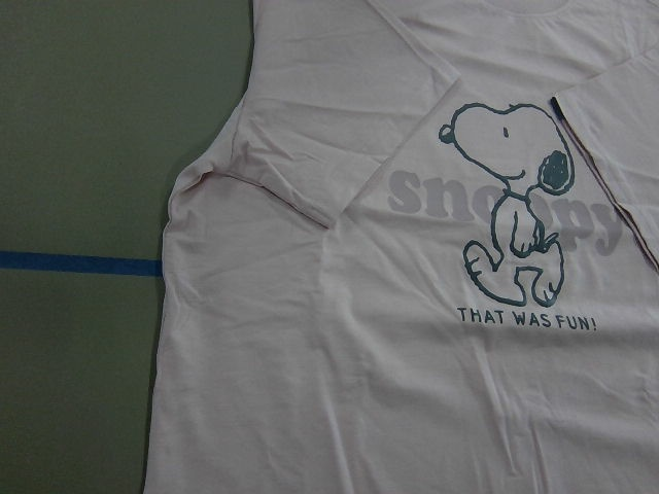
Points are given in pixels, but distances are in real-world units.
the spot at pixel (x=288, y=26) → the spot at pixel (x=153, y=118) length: 125 mm
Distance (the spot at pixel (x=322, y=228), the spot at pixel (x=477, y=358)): 140 mm
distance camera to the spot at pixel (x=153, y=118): 315 mm
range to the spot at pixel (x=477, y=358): 333 mm
